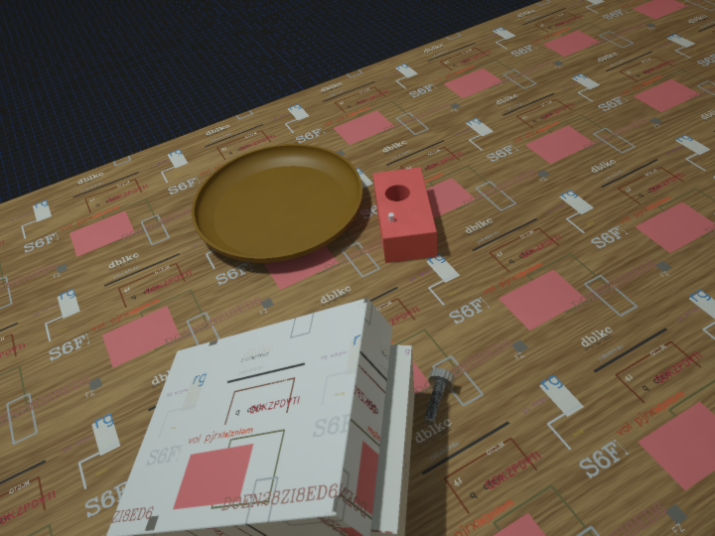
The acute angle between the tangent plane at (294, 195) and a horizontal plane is 0°.
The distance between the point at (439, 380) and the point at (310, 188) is 26.4 cm.
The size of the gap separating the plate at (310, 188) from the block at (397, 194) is 1.1 cm.
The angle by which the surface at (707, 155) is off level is 0°.
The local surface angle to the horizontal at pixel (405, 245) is 90°.
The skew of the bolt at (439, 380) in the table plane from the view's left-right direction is 70°.
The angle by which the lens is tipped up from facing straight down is 43°.
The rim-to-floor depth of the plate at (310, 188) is 1.6 cm.
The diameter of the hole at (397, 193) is 2.3 cm.
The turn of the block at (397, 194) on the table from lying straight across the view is 85°.
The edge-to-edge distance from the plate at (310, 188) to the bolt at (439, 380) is 15.9 cm.
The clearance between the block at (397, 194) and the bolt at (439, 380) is 12.6 cm.
